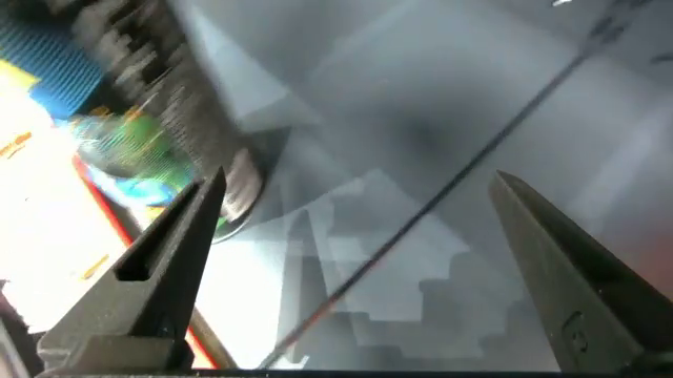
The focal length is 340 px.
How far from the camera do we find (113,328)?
0.210 ft

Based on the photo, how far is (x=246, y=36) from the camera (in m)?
0.272

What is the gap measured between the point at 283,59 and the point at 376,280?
0.576 feet

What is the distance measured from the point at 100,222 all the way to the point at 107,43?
15.2 centimetres

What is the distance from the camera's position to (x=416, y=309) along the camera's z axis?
176 millimetres

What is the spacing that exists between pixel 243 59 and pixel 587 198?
0.249 meters

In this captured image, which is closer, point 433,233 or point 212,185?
point 212,185

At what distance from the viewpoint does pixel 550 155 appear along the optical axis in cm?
21.6

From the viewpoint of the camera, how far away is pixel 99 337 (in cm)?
6.1

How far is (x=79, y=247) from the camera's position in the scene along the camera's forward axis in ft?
0.660

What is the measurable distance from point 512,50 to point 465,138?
3.63 inches

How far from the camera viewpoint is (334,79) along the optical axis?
0.248m

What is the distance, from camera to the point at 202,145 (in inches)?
5.28

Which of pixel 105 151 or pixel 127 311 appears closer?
pixel 127 311

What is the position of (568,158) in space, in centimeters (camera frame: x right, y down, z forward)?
(14.7, -1.8, 21.5)

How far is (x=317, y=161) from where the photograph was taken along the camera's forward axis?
21.8 cm

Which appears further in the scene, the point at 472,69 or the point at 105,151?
the point at 472,69

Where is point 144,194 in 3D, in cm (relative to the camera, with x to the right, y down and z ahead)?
(-7.7, 0.3, 13.9)

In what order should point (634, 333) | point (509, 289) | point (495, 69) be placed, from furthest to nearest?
point (495, 69)
point (509, 289)
point (634, 333)

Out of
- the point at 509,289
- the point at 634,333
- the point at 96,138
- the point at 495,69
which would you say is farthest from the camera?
the point at 495,69

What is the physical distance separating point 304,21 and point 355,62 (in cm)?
6.2

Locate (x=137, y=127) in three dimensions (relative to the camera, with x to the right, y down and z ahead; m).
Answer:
(-0.062, -0.019, 0.109)

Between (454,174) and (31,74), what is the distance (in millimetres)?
197
